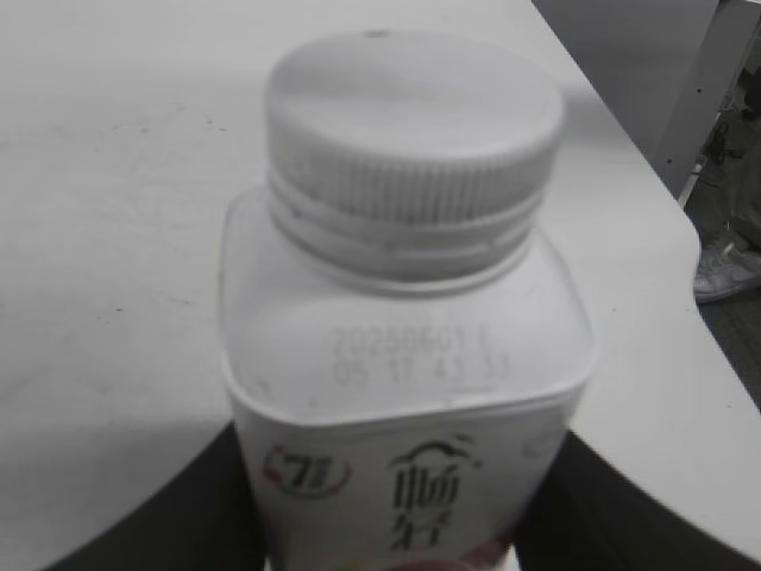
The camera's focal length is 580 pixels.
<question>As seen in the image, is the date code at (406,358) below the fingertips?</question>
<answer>no</answer>
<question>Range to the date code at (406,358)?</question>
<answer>2.9 inches</answer>
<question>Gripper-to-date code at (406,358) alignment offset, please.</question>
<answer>0.0 inches right, then 1.5 inches up</answer>
